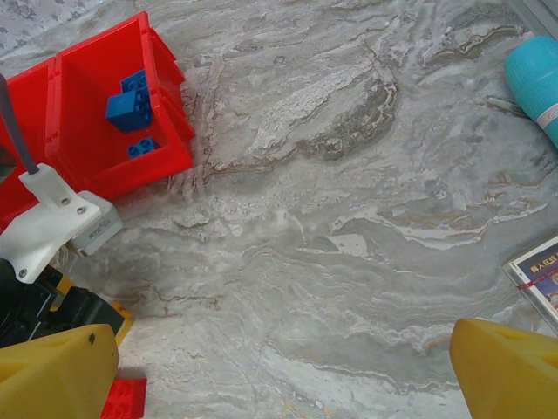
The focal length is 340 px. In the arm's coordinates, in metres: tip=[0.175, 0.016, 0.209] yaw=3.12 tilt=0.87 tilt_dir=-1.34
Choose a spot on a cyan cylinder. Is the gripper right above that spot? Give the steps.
Cyan cylinder: at (532, 65)
Going straight down, the gripper lands at: (356, 346)
Gap right in the image: about 0.163 m
Gap up in the image: about 0.202 m
Image right, in the arm's axes = (cos(yaw), sin(yaw)) = (cos(3.12), sin(3.12)) = (-1.000, 0.022)
Image up, in the arm's axes = (-sin(yaw), cos(yaw)) = (-0.022, -1.000)
Move = gap right * image right + gap up * image up = 0.163 * (-1.000, 0.022) + 0.202 * (-0.022, -1.000) = (-0.167, -0.198) m
Target = tip + move = (0.175, 0.016) + (-0.167, -0.198) = (0.008, -0.182) m
Length of the move = sqrt((-0.167)^2 + (-0.198)^2) = 0.259 m
Lined up (within 0.02 m)? 0.259 >= 0.02, so no
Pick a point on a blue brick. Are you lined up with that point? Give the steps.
Blue brick: at (128, 109)
Going straight down, the gripper lands at: (356, 346)
Gap right in the image: about -0.226 m
Gap up in the image: about 0.256 m
Image right, in the arm's axes = (cos(yaw), sin(yaw)) = (cos(3.12), sin(3.12)) = (-1.000, 0.022)
Image up, in the arm's axes = (-sin(yaw), cos(yaw)) = (-0.022, -1.000)
Move = gap right * image right + gap up * image up = -0.226 * (-1.000, 0.022) + 0.256 * (-0.022, -1.000) = (0.220, -0.261) m
Target = tip + move = (0.175, 0.016) + (0.220, -0.261) = (0.395, -0.245) m
Length of the move = sqrt(0.220^2 + (-0.261)^2) = 0.341 m
Lined up (within 0.02 m)? 0.341 >= 0.02, so no
